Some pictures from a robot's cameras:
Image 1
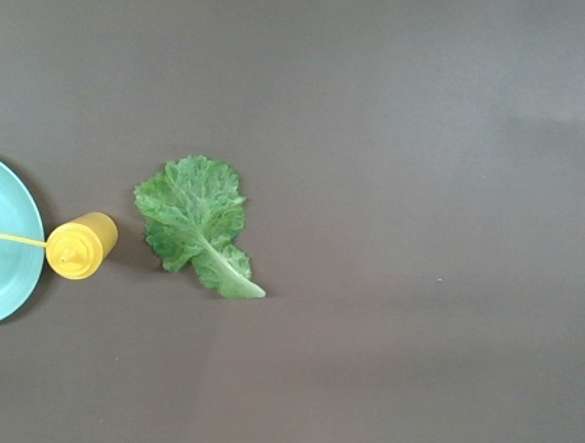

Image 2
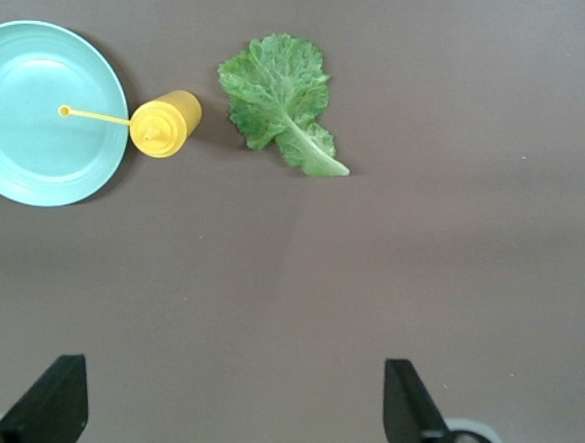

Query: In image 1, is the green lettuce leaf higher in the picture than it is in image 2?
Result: no
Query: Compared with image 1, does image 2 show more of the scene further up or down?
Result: down
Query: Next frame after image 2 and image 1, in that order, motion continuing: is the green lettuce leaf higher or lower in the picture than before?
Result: lower
